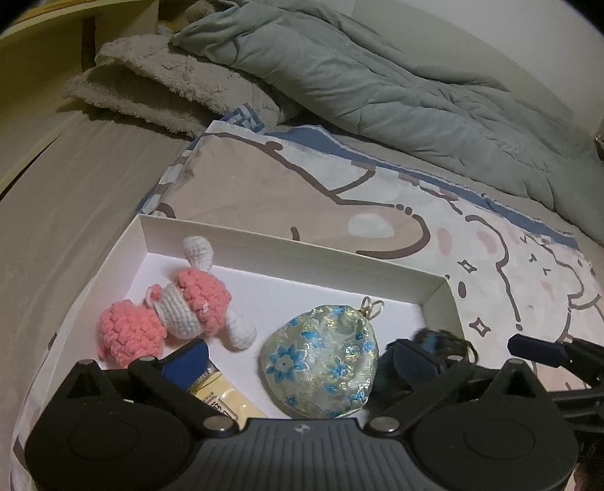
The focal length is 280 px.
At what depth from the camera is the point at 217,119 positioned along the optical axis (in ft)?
1.373

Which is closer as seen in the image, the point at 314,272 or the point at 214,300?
the point at 214,300

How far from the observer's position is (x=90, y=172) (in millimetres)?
321

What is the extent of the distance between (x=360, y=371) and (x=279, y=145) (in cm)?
32.1

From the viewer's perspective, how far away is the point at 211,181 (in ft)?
1.030

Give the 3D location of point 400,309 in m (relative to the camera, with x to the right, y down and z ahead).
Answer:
(0.102, 0.034, 0.279)

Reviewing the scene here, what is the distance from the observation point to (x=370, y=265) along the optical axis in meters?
0.255

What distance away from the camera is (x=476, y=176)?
1.826 feet

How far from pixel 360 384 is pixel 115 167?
0.437m

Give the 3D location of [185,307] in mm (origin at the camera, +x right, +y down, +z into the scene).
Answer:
(-79, 22, 181)

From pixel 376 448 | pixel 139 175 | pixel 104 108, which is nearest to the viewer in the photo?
pixel 376 448

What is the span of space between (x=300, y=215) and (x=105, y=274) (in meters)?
0.229

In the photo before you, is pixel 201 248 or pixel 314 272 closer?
pixel 201 248

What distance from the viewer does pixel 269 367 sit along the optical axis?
0.200 m

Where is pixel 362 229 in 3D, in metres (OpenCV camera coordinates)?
(0.076, -0.057, 0.344)

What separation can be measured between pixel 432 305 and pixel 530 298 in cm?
22.9

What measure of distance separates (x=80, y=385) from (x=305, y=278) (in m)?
0.217

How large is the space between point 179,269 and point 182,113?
33.2cm

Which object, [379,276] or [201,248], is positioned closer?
[201,248]

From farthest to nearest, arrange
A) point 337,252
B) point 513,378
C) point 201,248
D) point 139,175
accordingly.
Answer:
point 139,175 → point 337,252 → point 201,248 → point 513,378

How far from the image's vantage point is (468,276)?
32.7 cm

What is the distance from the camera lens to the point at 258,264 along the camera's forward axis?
259mm

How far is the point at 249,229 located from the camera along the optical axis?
30.7cm
